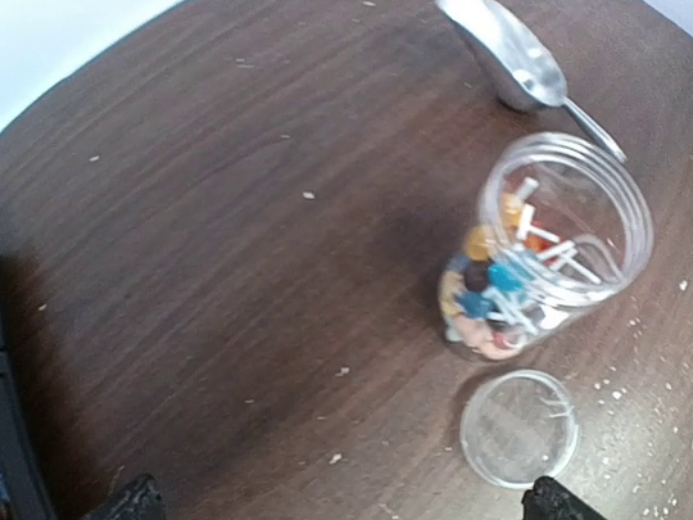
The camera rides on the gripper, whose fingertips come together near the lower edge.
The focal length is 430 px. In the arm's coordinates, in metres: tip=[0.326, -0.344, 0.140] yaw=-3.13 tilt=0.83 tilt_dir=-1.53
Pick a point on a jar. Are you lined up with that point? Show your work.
Jar: at (557, 239)
Where the gripper would land if lowered vertically: (351, 481)
Error right in the image: about 0.092 m
Error up in the image: about 0.098 m
Image right, in the arm's axes = (cos(yaw), sin(yaw)) = (cos(-3.13), sin(-3.13)) = (-1.000, -0.012)
Image up, in the arm's axes = (-sin(yaw), cos(yaw)) = (0.012, -1.000)
Move = error right * image right + error up * image up = 0.092 * (-1.000, -0.012) + 0.098 * (0.012, -1.000) = (-0.091, -0.099) m
New position = tip + move = (0.326, -0.344) + (-0.091, -0.099) = (0.235, -0.443) m
Distance to move = sqrt((-0.091)^2 + (-0.099)^2) = 0.134 m
Lined up (within 0.02 m)? 0.134 >= 0.02, so no
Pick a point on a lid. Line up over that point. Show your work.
Lid: at (517, 428)
Where the gripper would land if lowered vertically: (351, 481)
Error right in the image: about 0.093 m
Error up in the image: about 0.025 m
Image right, in the arm's axes = (cos(yaw), sin(yaw)) = (cos(-3.13), sin(-3.13)) = (-1.000, -0.012)
Image up, in the arm's axes = (-sin(yaw), cos(yaw)) = (0.012, -1.000)
Move = error right * image right + error up * image up = 0.093 * (-1.000, -0.012) + 0.025 * (0.012, -1.000) = (-0.093, -0.026) m
New position = tip + move = (0.326, -0.344) + (-0.093, -0.026) = (0.233, -0.370) m
Distance to move = sqrt((-0.093)^2 + (-0.026)^2) = 0.097 m
Lined up already (within 0.02 m)? 0.097 >= 0.02, so no
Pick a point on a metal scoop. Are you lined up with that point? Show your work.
Metal scoop: at (526, 75)
Where the gripper would land if lowered vertically: (351, 481)
Error right in the image: about 0.130 m
Error up in the image: about 0.258 m
Image right, in the arm's axes = (cos(yaw), sin(yaw)) = (cos(-3.13), sin(-3.13)) = (-1.000, -0.012)
Image up, in the arm's axes = (-sin(yaw), cos(yaw)) = (0.012, -1.000)
Move = error right * image right + error up * image up = 0.130 * (-1.000, -0.012) + 0.258 * (0.012, -1.000) = (-0.127, -0.260) m
New position = tip + move = (0.326, -0.344) + (-0.127, -0.260) = (0.199, -0.604) m
Distance to move = sqrt((-0.127)^2 + (-0.260)^2) = 0.289 m
Lined up (within 0.02 m)? 0.289 >= 0.02, so no
